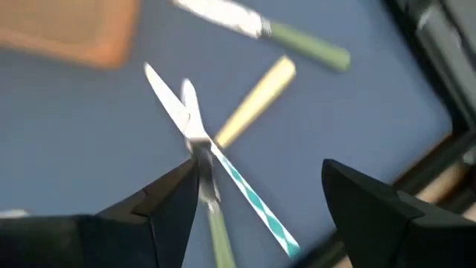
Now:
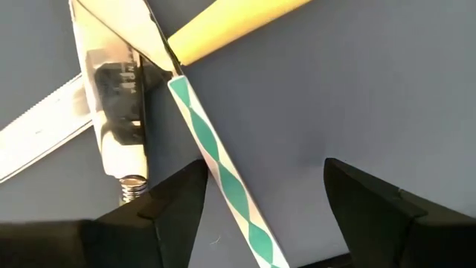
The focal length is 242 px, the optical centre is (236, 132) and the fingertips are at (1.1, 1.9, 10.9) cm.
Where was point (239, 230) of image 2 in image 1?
[260, 218]
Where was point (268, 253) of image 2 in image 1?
[280, 232]
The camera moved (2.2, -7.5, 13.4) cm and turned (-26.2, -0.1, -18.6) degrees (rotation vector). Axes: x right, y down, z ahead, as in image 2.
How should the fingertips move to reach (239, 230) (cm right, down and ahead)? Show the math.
Same point in image 1: (260, 218)
Lens distortion: small
With the camera's turn undone = (260, 218) rotated by (26.2, 0.1, 18.6) degrees = (249, 109)
Disparity in y = 109 − 230 = -121 px
Pixels from centre = 109 − 132 = -23 px
Depth = (focal length × move down − pixels from centre × move ahead) / disparity = (242 × (-7.5) − (-23) × 13.4) / (-121) = (-1815 − (-308.2)) / (-121) = -1506.8 / (-121) = 12.5 cm
Right of the camera = (x − centre x) × depth / focal length = (239 − 236) × 12.5 / 242 = 0.2 cm
Down from the camera = (y − centre y) × depth / focal length = (230 − 132) × 12.5 / 242 = 5.1 cm
From the fingertips = (right, down, depth) − fingertips = (0.2, 5.1, 12.5) − (1.1, 1.9, 10.9) = (-0.9, 3.2, 1.6) cm
Between the fingers? no
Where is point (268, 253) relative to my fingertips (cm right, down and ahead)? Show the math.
Same point in image 1: (280, 232)
Lens distortion: small
With the camera's turn undone = (280, 232) rotated by (26.2, 0.1, 18.6) degrees = (262, 126)
Disparity in y = 126 − 253 = -127 px
Pixels from centre = 126 − 132 = -6 px
Depth = (focal length × move down − pixels from centre × move ahead) / disparity = (242 × (-7.5) − (-6) × 13.4) / (-127) = (-1815 − (-80.4)) / (-127) = -1734.6 / (-127) = 13.7 cm
Right of the camera = (x − centre x) × depth / focal length = (268 − 236) × 13.7 / 242 = 1.8 cm
Down from the camera = (y − centre y) × depth / focal length = (253 − 132) × 13.7 / 242 = 6.8 cm
From the fingertips = (right, down, depth) − fingertips = (1.8, 6.8, 13.7) − (1.1, 1.9, 10.9) = (0.7, 4.9, 2.8) cm
Between the fingers? no
